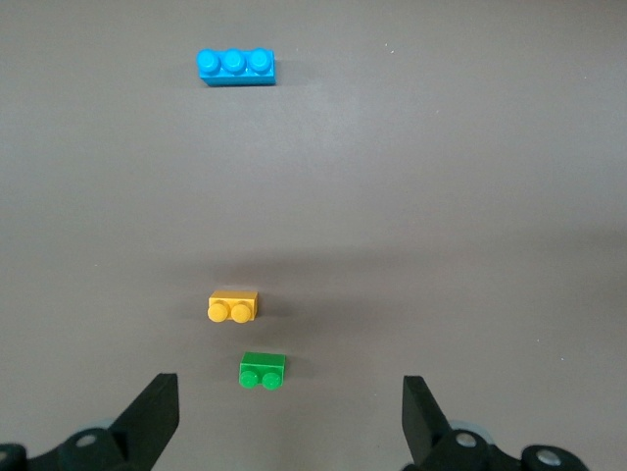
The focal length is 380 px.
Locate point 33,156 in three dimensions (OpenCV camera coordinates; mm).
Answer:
(-392, -115, 521)

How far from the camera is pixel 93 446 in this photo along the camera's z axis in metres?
0.106

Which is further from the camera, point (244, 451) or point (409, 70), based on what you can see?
point (244, 451)

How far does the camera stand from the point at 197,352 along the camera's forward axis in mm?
576

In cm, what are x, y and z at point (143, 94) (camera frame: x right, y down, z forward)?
(-23.6, -19.7, 51.3)

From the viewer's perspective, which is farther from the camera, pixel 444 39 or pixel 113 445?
pixel 444 39

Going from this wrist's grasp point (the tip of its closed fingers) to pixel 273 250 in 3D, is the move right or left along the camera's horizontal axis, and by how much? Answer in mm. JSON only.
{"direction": "left", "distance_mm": 52}

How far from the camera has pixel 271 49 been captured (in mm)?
509

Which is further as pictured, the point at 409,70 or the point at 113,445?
the point at 409,70

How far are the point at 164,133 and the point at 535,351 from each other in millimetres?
647

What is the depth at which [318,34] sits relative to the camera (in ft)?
1.669

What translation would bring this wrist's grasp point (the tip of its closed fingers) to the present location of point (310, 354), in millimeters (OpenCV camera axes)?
(0, 114, 418)

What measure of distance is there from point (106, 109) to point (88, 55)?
7.1 centimetres

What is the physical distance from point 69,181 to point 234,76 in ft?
0.912

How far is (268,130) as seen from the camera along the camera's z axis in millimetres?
527

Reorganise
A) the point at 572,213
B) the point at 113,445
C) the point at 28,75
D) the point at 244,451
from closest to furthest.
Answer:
the point at 113,445, the point at 28,75, the point at 572,213, the point at 244,451

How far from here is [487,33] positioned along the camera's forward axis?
51.6 centimetres

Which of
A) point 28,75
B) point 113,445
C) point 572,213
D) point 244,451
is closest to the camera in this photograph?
point 113,445

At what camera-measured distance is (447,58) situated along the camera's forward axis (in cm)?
51.9

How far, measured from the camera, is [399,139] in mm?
535

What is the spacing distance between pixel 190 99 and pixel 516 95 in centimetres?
45.5

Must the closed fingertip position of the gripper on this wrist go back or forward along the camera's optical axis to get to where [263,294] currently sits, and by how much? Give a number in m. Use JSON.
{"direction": "forward", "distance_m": 0.400}

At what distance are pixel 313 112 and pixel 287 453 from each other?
0.530 m

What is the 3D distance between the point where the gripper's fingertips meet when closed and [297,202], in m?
0.397

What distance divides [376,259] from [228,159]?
0.256m

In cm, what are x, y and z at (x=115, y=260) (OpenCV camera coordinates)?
(-29.3, 3.0, 54.8)

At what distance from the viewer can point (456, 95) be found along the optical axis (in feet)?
1.731
